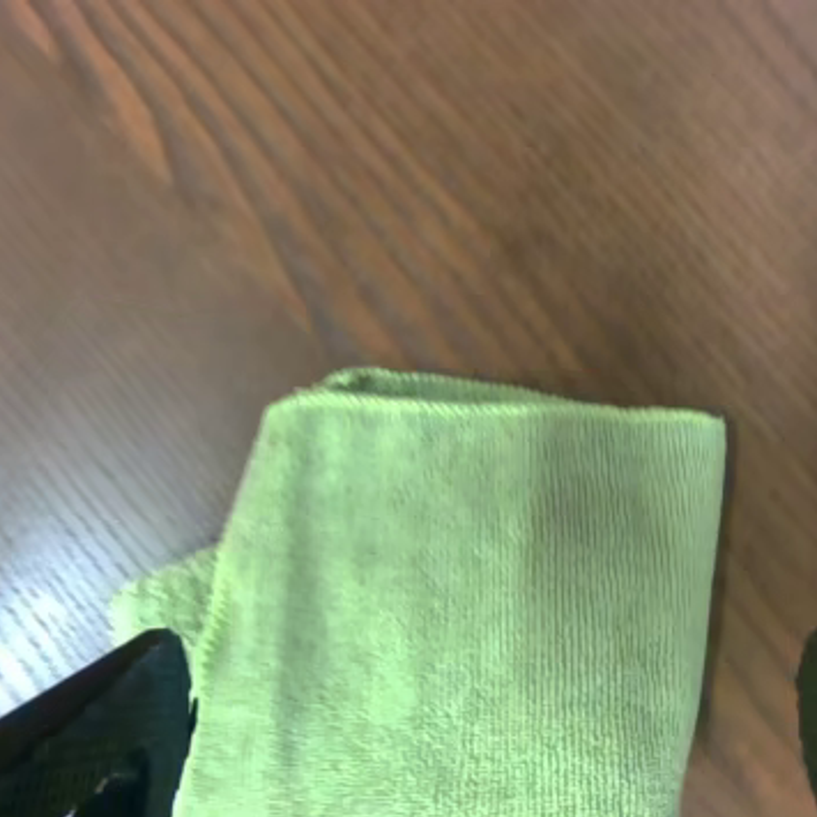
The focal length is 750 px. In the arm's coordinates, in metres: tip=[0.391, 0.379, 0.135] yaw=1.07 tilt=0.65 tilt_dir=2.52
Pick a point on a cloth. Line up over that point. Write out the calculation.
Cloth: pixel (436, 613)
Going straight down, the gripper lands at: (443, 621)
Gap right in the image: about -0.002 m
Gap up in the image: about 0.002 m
Image right, in the arm's axes = (cos(yaw), sin(yaw)) = (cos(1.07), sin(1.07)) = (0.480, 0.877)
Image up, in the arm's axes = (-sin(yaw), cos(yaw)) = (-0.877, 0.480)
Move = gap right * image right + gap up * image up = -0.002 * (0.480, 0.877) + 0.002 * (-0.877, 0.480) = (-0.003, -0.001) m
Goal = tip + move = (0.391, 0.379) + (-0.003, -0.001) = (0.388, 0.378) m
Length of the move = sqrt((-0.003)^2 + (-0.001)^2) = 0.003 m
Lined up already (within 0.02 m)? 0.003 < 0.02, so yes
